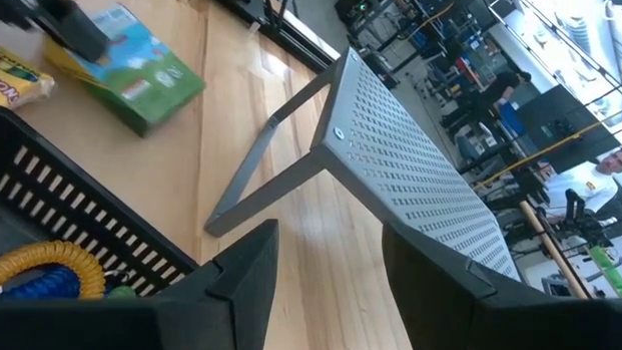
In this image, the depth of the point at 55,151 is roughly 161 millimetres.
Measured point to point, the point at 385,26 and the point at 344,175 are 4046 millimetres apart.
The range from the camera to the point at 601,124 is 2273 millimetres.
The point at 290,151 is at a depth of 428 millimetres.
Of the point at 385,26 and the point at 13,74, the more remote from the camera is the point at 385,26.
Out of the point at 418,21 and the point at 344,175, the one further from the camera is the point at 418,21.
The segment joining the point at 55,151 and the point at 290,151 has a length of 287 millimetres.
